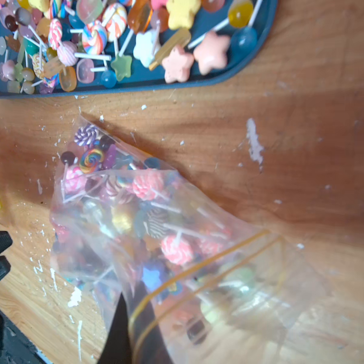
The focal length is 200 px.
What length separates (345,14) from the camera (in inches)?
5.19

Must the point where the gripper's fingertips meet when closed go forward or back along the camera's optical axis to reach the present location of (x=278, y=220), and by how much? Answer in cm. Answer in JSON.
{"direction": "forward", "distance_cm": 5.7}

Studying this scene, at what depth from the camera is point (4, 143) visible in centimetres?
26.7

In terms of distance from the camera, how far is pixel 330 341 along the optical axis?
0.147m

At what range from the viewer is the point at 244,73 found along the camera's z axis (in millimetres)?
150

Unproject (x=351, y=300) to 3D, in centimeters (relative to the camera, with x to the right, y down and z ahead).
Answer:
(9.2, 6.2, 14.2)

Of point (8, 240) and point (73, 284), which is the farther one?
point (73, 284)

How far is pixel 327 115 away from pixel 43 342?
39.6 centimetres

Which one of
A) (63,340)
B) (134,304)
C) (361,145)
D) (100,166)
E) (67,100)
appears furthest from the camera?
(63,340)

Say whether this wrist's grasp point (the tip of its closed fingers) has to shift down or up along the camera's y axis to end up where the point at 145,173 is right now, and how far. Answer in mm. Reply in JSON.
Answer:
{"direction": "up", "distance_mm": 54}

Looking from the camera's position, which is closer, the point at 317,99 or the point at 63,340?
the point at 317,99

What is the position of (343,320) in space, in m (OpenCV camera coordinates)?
(0.089, 0.074, 0.144)

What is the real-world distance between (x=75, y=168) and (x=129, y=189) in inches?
2.54

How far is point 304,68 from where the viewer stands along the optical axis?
139mm

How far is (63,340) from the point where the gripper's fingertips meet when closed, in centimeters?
24.9

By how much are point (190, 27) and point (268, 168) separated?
0.349ft

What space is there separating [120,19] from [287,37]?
12.6 centimetres

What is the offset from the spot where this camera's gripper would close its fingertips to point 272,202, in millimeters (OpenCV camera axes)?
(78, -36, 57)

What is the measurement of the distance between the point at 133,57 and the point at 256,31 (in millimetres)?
94

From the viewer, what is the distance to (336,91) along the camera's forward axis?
0.136 meters

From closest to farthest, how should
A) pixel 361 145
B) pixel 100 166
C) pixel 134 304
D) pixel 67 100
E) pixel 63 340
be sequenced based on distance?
pixel 134 304, pixel 361 145, pixel 100 166, pixel 67 100, pixel 63 340

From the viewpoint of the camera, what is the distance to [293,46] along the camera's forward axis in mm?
140

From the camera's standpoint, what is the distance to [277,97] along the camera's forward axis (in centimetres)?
14.5

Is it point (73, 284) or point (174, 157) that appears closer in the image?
point (174, 157)

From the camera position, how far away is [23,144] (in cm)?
24.8

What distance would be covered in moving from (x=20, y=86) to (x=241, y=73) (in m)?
0.273

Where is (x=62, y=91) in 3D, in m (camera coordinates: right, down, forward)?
(-0.136, -0.097, 0.207)
